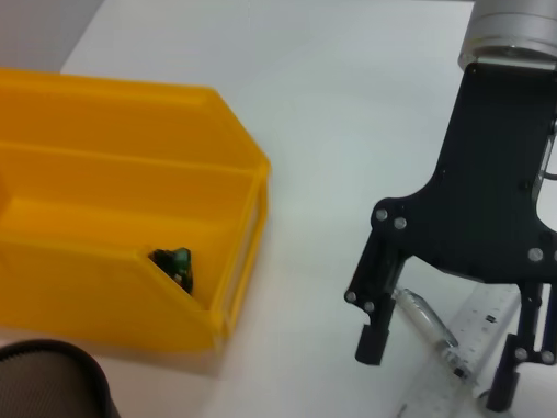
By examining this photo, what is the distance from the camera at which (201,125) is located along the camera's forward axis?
17.15 inches

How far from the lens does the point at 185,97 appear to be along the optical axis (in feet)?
1.392

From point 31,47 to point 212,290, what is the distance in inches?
11.51

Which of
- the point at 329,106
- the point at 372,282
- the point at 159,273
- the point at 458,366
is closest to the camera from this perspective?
the point at 372,282

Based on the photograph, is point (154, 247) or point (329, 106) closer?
point (154, 247)

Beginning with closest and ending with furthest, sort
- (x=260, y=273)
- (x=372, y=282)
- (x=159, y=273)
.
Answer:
(x=372, y=282) < (x=159, y=273) < (x=260, y=273)

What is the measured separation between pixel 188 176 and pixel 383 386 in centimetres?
19.3

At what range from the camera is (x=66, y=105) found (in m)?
0.446

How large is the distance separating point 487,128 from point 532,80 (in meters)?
0.026

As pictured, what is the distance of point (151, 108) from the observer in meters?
0.433

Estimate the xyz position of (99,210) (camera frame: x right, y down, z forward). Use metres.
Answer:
(-0.138, 0.001, 0.513)

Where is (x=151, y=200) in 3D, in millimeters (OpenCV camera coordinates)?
(-94, -7, 494)

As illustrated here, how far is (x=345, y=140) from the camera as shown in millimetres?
563

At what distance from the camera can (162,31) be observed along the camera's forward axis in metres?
0.688

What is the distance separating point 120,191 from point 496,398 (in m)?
0.306

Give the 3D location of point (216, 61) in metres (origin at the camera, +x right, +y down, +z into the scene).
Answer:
(-0.060, -0.142, 0.648)

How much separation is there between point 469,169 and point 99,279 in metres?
0.200

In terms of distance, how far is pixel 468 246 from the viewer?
0.943 ft

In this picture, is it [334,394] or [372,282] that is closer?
[372,282]

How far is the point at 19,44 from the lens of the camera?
0.571m

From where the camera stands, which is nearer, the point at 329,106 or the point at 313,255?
the point at 313,255

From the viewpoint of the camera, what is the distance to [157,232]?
1.639 ft

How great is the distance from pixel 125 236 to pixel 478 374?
0.871 ft
